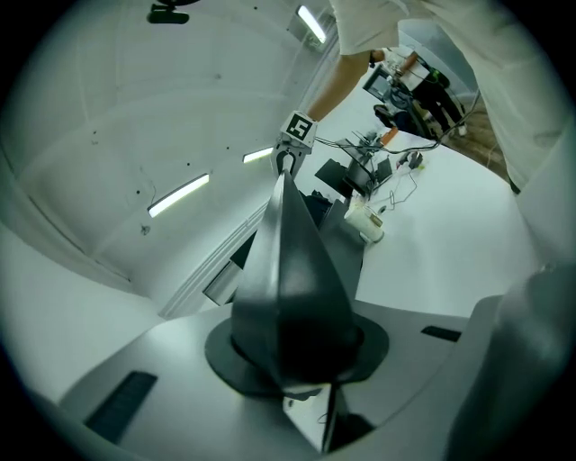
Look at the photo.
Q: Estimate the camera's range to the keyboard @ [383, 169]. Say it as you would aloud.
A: Three feet
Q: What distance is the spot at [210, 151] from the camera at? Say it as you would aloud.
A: Eight feet
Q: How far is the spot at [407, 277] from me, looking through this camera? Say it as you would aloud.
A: One foot
